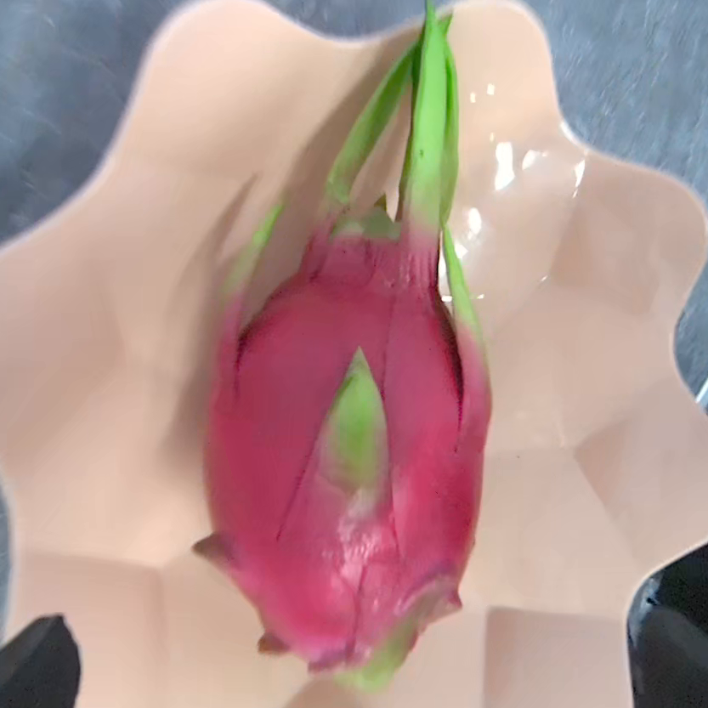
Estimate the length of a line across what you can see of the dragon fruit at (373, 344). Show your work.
Physical size ≈ 7.3 cm
Edge pixels: (221, 328), (484, 356)
Size in the image = sqrt((484 - 221)^2 + (356 - 328)^2) = 264 px
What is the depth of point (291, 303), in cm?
15.5
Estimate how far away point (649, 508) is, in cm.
20.9
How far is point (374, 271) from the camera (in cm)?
16.0
